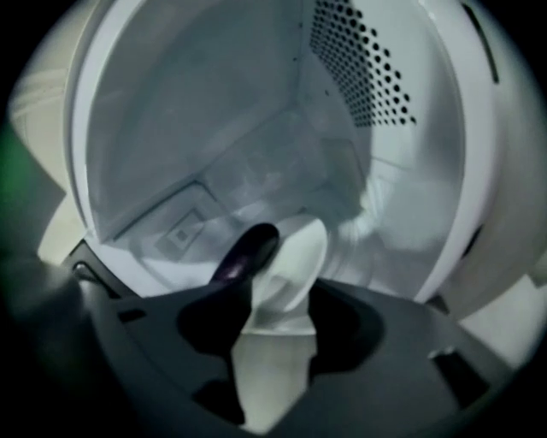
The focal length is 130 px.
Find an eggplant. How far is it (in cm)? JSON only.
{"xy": [249, 249], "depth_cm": 12.4}
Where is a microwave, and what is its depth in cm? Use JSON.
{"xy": [214, 112], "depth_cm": 13.5}
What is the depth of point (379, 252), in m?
0.093
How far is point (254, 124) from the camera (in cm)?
20.6
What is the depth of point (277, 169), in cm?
27.0
